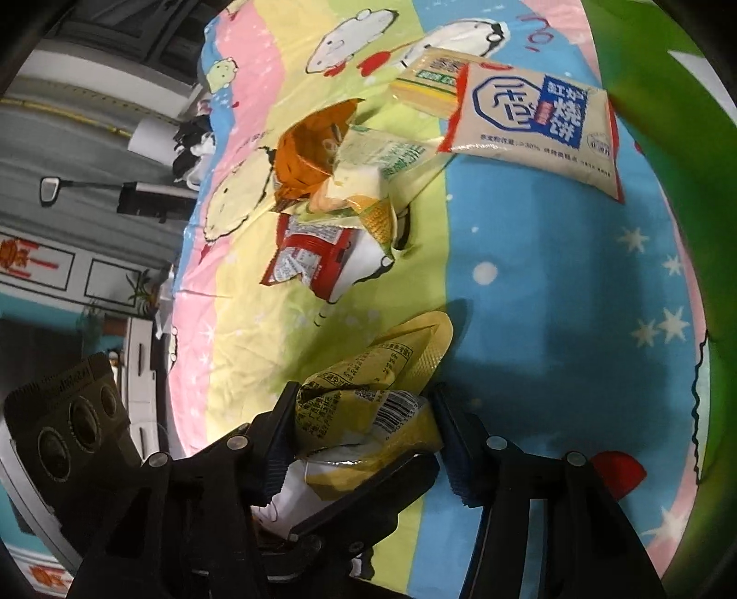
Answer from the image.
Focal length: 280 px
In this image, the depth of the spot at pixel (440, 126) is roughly 14.9 cm.
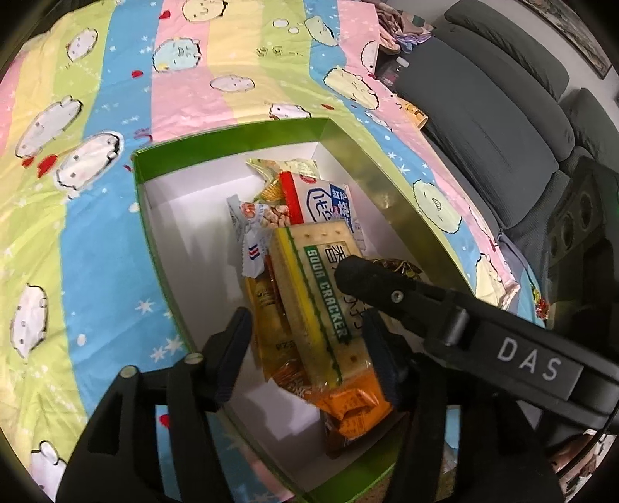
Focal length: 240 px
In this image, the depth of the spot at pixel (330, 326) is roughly 12.5 cm.
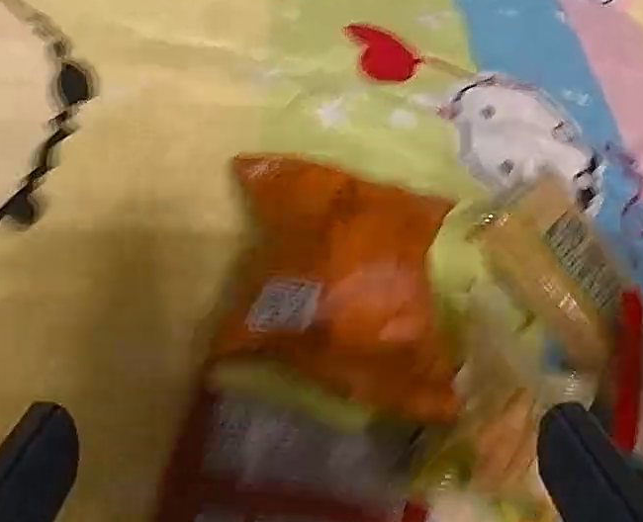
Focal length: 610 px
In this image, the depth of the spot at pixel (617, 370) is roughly 21.7 cm.
